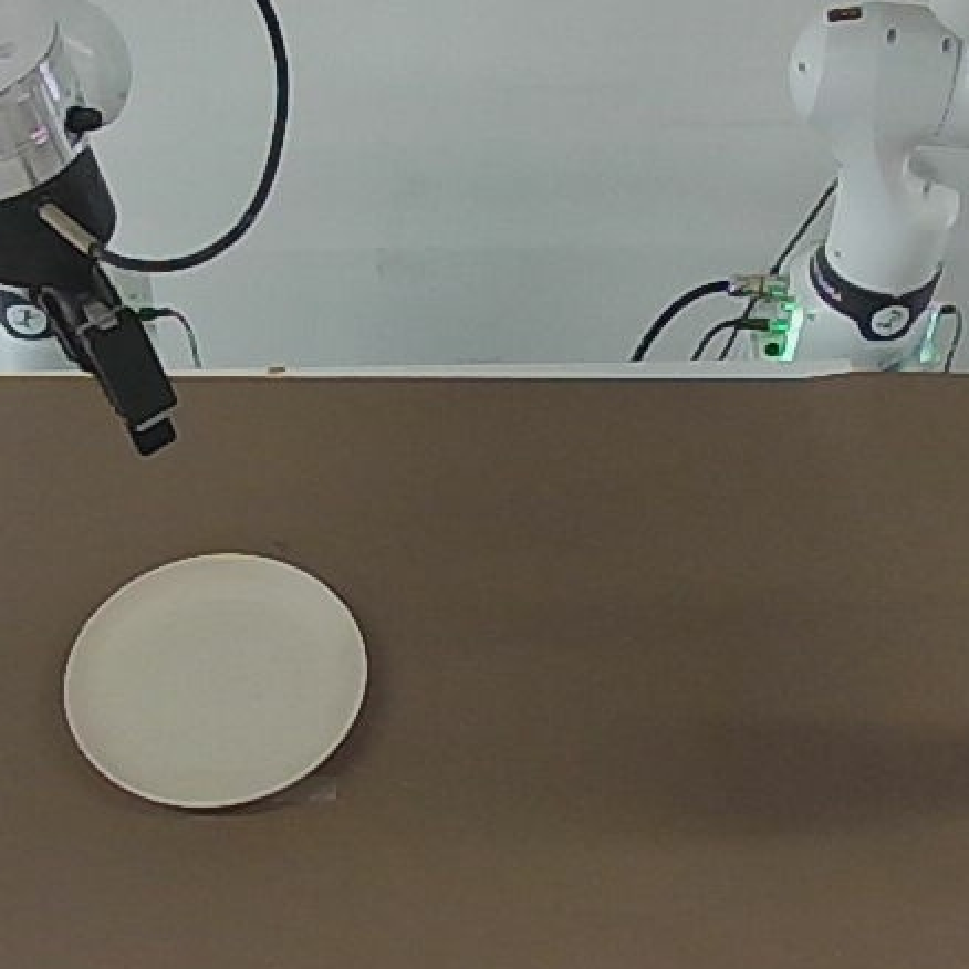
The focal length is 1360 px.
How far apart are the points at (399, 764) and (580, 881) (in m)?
0.161
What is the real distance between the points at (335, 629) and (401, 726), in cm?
9.8
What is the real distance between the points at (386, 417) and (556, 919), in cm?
49.8
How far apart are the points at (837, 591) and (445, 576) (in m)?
0.321
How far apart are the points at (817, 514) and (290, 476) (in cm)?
45.4
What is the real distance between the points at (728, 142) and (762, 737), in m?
1.044
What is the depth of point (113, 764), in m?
0.989
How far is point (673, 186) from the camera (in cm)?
184.2
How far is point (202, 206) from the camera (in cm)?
182.8
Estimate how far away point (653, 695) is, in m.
1.049
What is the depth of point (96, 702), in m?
1.020
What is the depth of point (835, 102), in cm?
114.5
